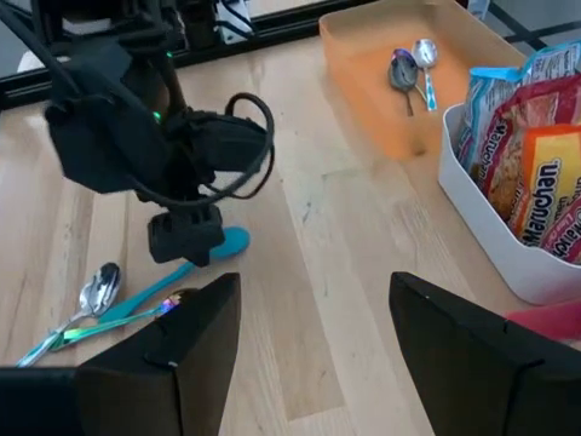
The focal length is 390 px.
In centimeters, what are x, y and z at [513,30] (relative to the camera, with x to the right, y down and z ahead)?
(119.0, -99.9, 212.1)

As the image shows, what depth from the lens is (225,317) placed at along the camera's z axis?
85mm

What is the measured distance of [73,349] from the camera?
365 mm

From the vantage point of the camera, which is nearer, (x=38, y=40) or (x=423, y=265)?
(x=38, y=40)

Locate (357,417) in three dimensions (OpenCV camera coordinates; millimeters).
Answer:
(53, 157, 308)

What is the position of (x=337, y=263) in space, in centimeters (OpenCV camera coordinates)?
(4.6, 4.6, 39.4)

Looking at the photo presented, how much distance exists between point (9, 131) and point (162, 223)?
1.601 feet

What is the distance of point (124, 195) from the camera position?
48.3 centimetres

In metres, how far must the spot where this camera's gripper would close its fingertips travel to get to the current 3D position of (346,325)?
0.26

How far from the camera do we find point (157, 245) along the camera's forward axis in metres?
0.28

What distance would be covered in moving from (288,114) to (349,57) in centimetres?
14.9

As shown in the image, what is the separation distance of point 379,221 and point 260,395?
0.692ft

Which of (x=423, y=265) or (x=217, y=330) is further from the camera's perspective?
(x=423, y=265)

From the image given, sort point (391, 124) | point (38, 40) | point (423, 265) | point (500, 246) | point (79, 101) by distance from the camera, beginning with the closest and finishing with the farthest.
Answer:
1. point (79, 101)
2. point (38, 40)
3. point (500, 246)
4. point (423, 265)
5. point (391, 124)

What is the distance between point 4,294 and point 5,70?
463 mm

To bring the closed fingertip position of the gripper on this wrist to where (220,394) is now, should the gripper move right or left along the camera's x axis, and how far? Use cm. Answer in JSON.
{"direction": "left", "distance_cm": 2.2}

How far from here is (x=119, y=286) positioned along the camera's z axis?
15.58 inches

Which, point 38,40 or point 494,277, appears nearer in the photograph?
point 38,40

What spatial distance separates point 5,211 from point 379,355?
488 millimetres

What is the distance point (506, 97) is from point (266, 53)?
411 millimetres

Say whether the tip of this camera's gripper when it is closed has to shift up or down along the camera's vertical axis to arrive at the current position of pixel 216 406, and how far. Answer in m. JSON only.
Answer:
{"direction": "down", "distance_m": 0.020}

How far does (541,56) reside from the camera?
0.35 meters

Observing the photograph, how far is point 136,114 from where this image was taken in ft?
0.69

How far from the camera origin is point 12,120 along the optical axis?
614 mm

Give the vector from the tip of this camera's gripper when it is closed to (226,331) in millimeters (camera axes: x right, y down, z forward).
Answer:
(-21, 6, -22)

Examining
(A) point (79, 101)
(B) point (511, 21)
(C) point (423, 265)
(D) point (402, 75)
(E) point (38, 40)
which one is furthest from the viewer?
(B) point (511, 21)

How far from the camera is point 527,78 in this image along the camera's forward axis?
34.4 centimetres
